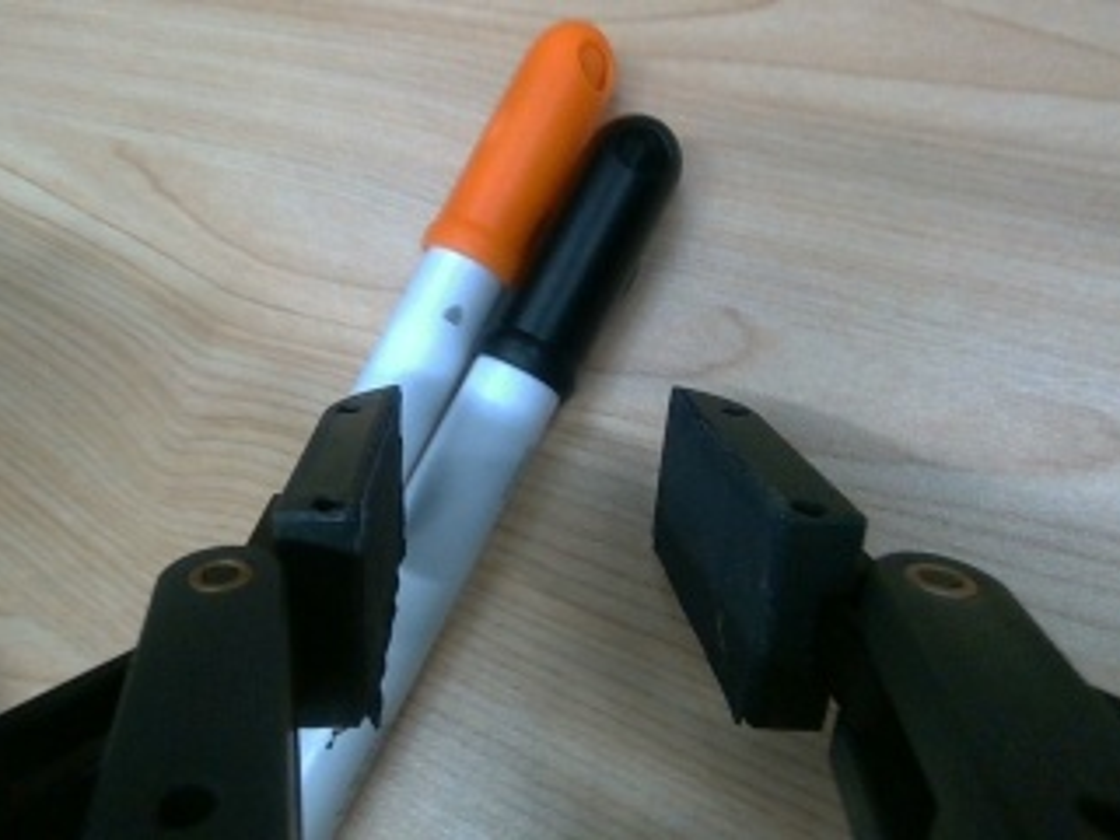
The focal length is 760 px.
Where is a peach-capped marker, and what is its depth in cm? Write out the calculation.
Location: (498, 211)
Opposite edges: (435, 218), (522, 264)
Span in pixels = √((522 − 435)² + (264 − 218)²) = 98 px
Actual span ≈ 1.6 cm
Depth = focal length × actual span / span in pixels = 760 × 1.6 / 98 = 12.4 cm
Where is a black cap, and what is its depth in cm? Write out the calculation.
Location: (589, 253)
Opposite edges: (551, 227), (631, 270)
Span in pixels = √((631 − 551)² + (270 − 227)²) = 91 px
Actual span ≈ 1.4 cm
Depth = focal length × actual span / span in pixels = 760 × 1.4 / 91 = 11.7 cm
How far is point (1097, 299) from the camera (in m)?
0.108
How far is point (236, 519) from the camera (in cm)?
13.6
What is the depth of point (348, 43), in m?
0.158
